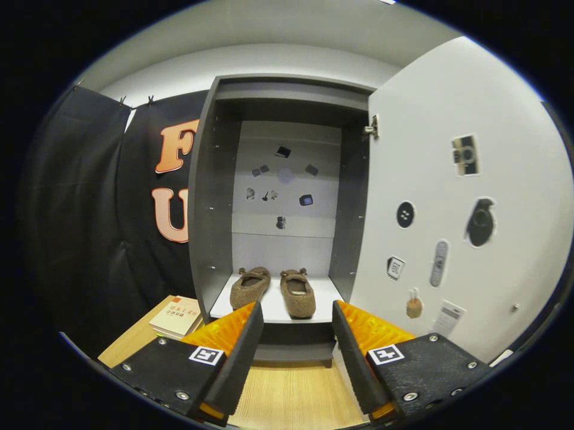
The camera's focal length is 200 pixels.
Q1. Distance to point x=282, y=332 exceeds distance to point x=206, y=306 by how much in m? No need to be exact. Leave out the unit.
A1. 0.17

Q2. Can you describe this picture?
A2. A gripper with two dark and orange fingers reaches toward an open grey cabinet holding a pair of fuzzy brown footwear, with a dark curtain on the left and pictures stuck on the white door.

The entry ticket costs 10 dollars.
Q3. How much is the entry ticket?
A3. The entry ticket costs 10 dollars.

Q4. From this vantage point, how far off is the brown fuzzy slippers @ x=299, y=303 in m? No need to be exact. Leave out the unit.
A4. 0.42

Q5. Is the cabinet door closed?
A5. No, it is open.

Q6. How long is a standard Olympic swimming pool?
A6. A standard Olympic swimming pool is 50 metres long.

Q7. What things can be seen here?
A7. Slippers, an open cabinet, a black curtain, orange letters, books, stickers, gripper jaws.

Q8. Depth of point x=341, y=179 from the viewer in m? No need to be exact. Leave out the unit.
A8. 0.62

